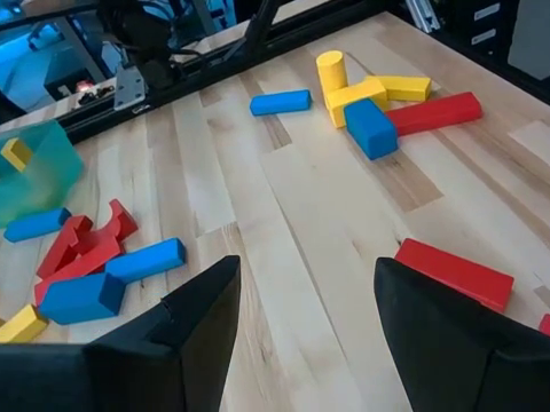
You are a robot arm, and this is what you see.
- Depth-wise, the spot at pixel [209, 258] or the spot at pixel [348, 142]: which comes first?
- The spot at pixel [209, 258].
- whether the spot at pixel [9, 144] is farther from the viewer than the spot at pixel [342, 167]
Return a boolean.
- True
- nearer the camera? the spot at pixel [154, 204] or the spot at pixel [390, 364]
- The spot at pixel [390, 364].
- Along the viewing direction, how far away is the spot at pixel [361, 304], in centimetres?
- About 27.3 cm.
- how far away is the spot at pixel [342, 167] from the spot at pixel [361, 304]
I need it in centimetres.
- About 15.0 cm.
